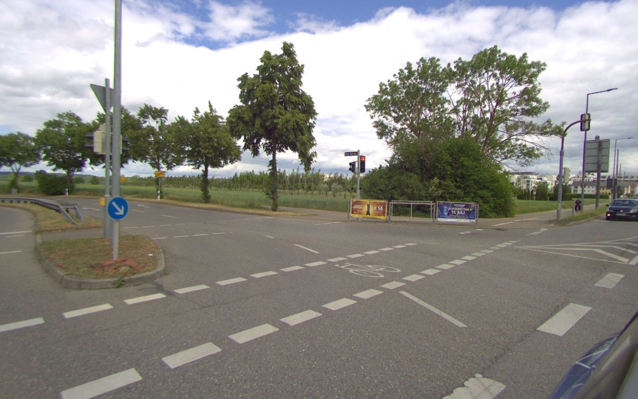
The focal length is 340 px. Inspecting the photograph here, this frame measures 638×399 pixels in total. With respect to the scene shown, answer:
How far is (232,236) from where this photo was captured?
11.4 meters

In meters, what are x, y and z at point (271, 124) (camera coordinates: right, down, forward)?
(-3.21, -4.93, 22.88)

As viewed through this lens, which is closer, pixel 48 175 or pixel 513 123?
pixel 513 123

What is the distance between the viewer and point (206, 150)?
89.3ft

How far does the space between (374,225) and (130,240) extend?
9.48 meters

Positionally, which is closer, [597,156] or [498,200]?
[498,200]

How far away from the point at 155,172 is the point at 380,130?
2348 cm

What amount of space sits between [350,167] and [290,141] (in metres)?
5.98

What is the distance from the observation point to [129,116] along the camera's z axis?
4211 cm

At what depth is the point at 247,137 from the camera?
2445 centimetres

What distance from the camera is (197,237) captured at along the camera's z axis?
11.1 m

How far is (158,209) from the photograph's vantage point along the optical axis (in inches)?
1017

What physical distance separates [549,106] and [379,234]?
24.1 m

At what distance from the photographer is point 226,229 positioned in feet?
43.3

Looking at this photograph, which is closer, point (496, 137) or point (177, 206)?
point (177, 206)

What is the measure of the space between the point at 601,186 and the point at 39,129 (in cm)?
7021

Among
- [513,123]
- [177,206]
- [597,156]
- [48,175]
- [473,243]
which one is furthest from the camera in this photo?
[48,175]

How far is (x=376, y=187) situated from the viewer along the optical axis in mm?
23777

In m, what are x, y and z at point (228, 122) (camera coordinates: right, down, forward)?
(-5.75, -4.70, 21.26)

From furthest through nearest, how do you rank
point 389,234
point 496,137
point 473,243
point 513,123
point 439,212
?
point 496,137
point 513,123
point 439,212
point 389,234
point 473,243

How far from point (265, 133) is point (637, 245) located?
2012 centimetres

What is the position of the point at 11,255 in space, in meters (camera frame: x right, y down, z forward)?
(-7.30, 1.28, 7.95)

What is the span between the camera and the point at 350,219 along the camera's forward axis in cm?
1693
